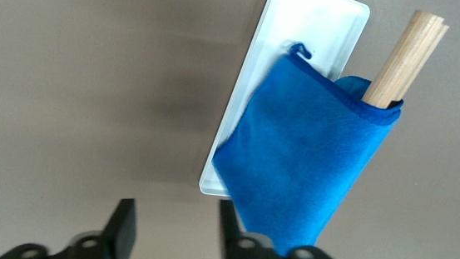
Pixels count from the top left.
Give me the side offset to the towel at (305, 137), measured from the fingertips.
right by 0.093 m
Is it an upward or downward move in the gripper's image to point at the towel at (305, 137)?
up
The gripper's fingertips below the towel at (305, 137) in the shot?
yes
